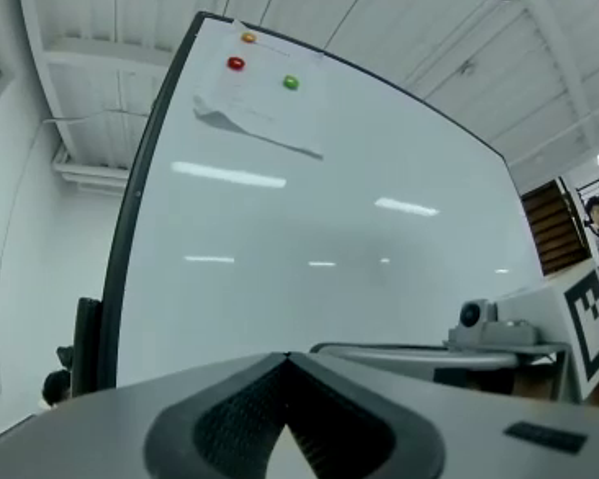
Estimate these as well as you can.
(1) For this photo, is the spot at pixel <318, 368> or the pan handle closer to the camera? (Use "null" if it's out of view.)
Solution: null
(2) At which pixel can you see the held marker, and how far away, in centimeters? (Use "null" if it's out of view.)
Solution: null
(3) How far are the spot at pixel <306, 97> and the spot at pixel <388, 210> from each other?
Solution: approx. 23.0cm
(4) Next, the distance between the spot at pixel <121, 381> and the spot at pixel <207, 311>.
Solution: approx. 10.0cm
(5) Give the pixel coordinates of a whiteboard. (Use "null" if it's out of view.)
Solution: <303, 264>
